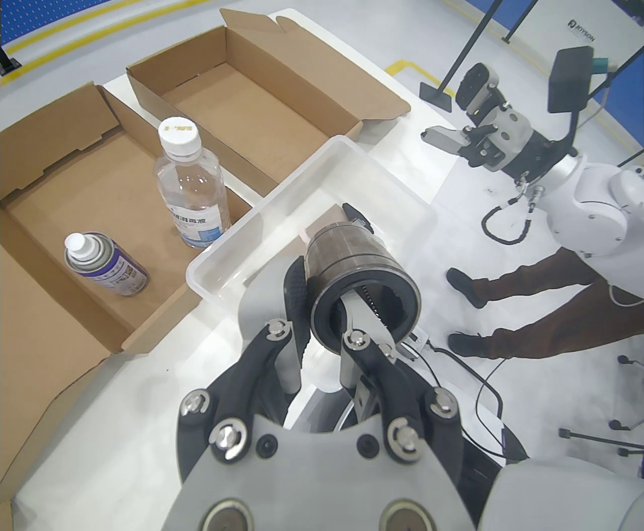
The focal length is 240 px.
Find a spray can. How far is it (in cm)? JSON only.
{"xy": [92, 255], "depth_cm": 21.2}
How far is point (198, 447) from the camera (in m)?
0.06
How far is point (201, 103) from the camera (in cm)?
42.1
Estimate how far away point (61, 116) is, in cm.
29.2
